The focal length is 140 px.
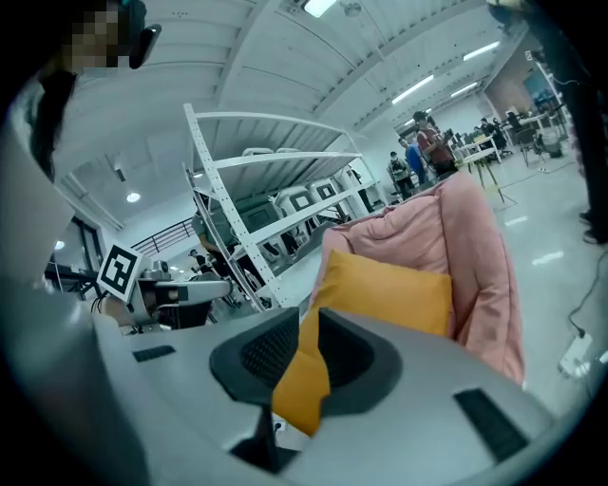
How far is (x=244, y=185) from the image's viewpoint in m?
1.008

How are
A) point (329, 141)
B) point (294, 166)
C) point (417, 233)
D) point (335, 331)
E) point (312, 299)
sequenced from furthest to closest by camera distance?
point (329, 141) → point (294, 166) → point (312, 299) → point (417, 233) → point (335, 331)

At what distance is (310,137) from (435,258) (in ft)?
5.991

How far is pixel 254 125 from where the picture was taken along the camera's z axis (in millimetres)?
937

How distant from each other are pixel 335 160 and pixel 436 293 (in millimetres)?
1681

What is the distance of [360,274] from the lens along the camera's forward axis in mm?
350

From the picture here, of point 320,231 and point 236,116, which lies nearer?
point 236,116

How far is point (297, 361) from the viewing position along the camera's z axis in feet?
0.899

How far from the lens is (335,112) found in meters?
2.601

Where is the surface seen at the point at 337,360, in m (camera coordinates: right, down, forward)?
(0.020, 0.081, 0.079)

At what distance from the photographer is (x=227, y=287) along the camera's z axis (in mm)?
173

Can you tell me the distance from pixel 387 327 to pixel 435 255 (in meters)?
0.452

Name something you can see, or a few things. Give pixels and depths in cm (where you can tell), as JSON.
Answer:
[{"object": "orange cushion", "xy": [385, 289], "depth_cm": 31.8}, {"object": "pink chair backrest", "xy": [446, 233]}]

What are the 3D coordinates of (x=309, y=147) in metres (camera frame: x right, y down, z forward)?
(0.017, -1.304, 1.798)

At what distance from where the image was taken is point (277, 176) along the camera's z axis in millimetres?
1185

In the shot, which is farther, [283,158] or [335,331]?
[283,158]

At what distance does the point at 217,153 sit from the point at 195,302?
1.335 m

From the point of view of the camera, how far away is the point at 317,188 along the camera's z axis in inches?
51.77
